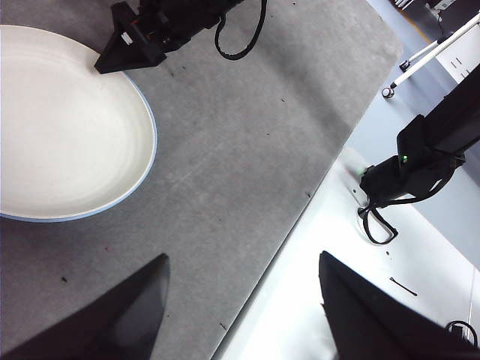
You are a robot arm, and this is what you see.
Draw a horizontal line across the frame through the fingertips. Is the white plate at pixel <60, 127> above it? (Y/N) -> Y.
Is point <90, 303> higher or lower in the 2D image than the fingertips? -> Lower.
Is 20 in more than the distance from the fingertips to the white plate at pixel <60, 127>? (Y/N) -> Y.
